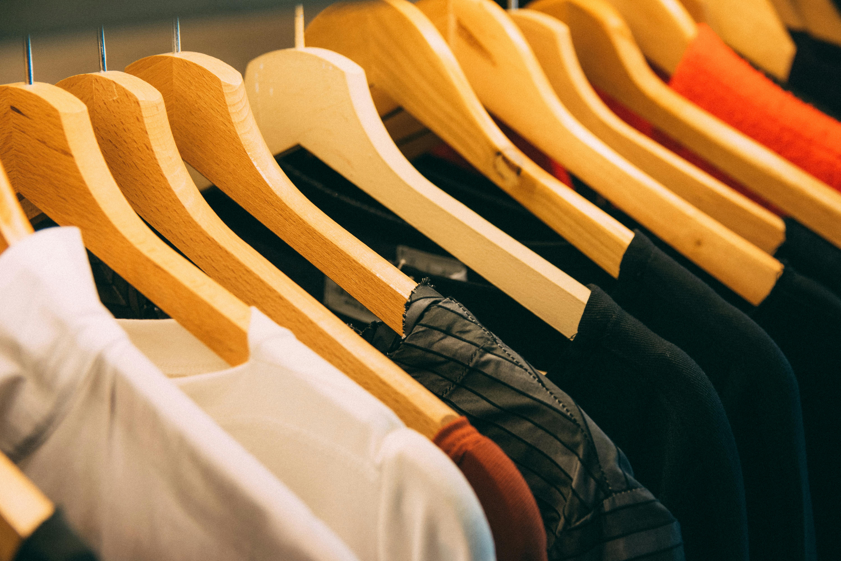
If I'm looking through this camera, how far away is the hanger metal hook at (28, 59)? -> 0.269 meters
